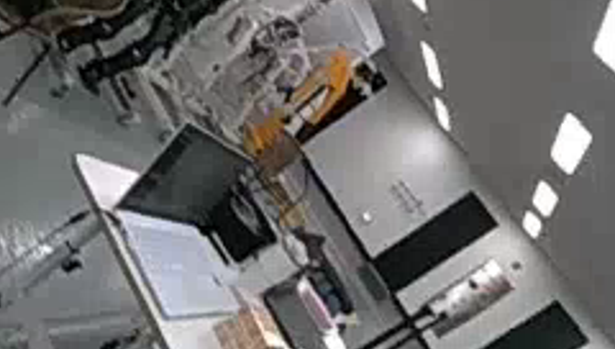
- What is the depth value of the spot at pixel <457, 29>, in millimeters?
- ~5723 millimeters.
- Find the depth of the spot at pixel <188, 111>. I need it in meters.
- ~4.810 meters.
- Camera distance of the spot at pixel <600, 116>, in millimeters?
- ~4092 millimeters.
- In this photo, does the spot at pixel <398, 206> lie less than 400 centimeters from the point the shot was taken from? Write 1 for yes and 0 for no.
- 0
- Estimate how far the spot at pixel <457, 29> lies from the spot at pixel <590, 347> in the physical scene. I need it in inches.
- ~223.4 inches.
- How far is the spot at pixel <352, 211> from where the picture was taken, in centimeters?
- ~897.8 centimeters.
